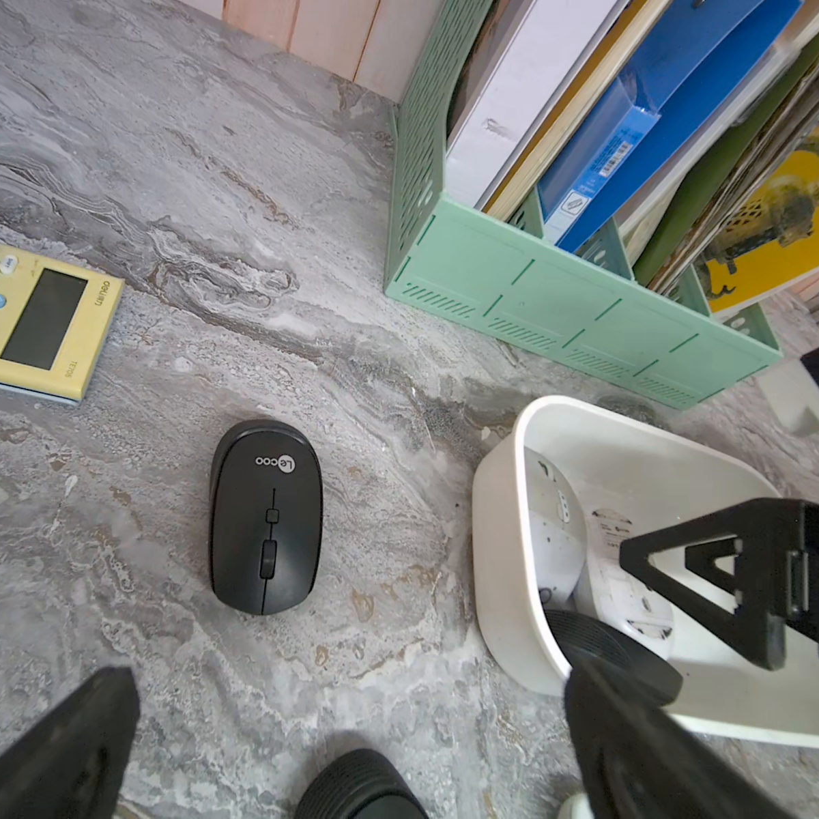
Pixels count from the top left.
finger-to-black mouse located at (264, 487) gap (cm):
14.1
